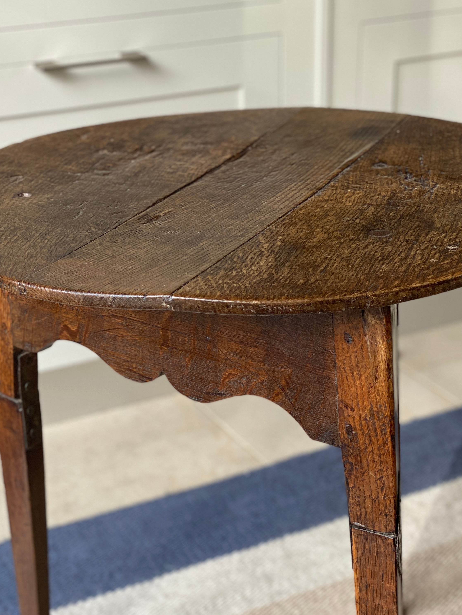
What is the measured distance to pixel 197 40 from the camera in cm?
157

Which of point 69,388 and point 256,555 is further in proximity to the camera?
point 69,388

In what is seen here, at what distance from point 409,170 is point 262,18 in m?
0.87

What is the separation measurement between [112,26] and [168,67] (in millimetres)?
123

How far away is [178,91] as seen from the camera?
1.58m

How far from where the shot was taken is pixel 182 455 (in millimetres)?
1570

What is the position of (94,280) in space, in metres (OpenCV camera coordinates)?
(-0.10, -0.02, 0.64)

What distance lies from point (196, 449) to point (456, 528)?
0.50 m

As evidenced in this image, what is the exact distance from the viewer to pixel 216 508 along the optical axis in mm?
1400

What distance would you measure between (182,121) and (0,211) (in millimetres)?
354

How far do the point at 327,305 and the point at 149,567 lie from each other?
81 centimetres

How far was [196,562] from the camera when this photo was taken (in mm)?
1275

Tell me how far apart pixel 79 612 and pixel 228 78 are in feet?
3.25

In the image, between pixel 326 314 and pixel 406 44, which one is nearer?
pixel 326 314

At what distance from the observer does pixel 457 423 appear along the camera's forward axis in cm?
162

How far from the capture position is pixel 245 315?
64cm

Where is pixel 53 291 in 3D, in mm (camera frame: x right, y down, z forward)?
(-131, -12, 628)

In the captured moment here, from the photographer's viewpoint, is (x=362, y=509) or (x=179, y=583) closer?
(x=362, y=509)

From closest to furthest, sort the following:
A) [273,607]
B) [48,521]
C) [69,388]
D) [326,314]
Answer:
[326,314]
[273,607]
[48,521]
[69,388]

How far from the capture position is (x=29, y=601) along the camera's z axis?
0.98 m

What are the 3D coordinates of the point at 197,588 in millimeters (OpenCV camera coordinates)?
(-49, 411, 1220)

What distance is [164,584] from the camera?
1.23 m

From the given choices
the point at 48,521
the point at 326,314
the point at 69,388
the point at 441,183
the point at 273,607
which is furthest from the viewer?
the point at 69,388
